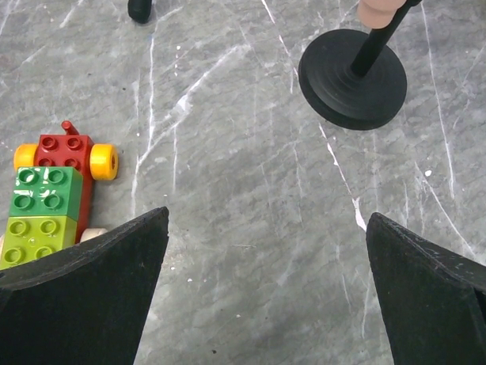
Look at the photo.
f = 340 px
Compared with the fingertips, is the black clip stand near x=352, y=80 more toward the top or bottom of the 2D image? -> top
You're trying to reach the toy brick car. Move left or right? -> left
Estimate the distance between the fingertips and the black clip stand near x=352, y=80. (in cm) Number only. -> 21.7
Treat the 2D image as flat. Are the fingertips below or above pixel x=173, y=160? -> below
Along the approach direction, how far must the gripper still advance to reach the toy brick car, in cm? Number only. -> 4.4
